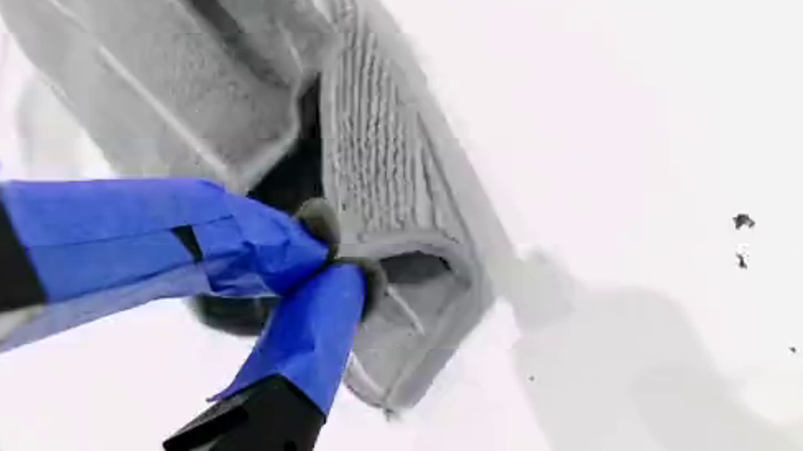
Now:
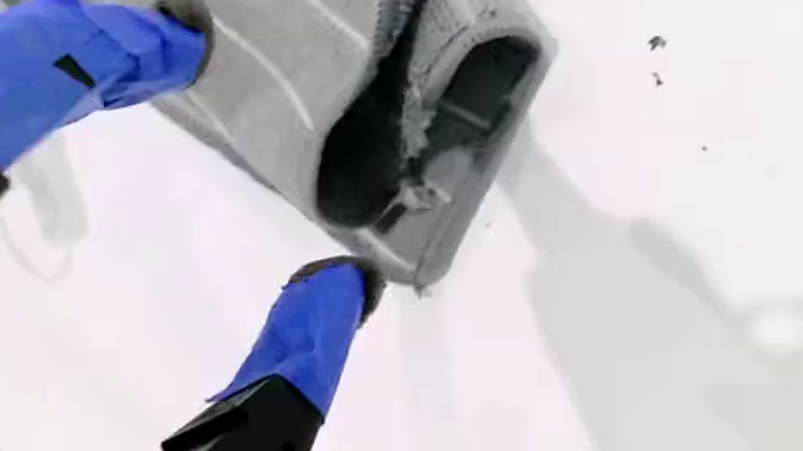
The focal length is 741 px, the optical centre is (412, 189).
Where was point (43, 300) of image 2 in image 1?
[73, 361]
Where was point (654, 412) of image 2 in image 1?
out of view
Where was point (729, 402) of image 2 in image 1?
out of view
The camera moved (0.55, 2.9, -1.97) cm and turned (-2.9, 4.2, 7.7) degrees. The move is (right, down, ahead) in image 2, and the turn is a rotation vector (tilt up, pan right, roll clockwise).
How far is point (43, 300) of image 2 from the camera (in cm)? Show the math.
In image 1: (73, 361)
Lens distortion: small
Without the rotation = (73, 361) rotated by (2.9, -4.2, -7.7) degrees = (34, 376)
Parallax in y = 376 - 300 = 76 px
Pixels from centre = 376 - 189 = 187 px
Depth = (focal length * move down - pixels from centre * move ahead) / parallax = (741 * 2.9 - 187 * (-1.97)) / 76 = (2148.9 - (-368.39)) / 76 = 2517.29 / 76 = 33.1 cm
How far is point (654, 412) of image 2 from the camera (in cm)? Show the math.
In image 1: out of view, so can't triangulate
Depth ~ 20.3 cm
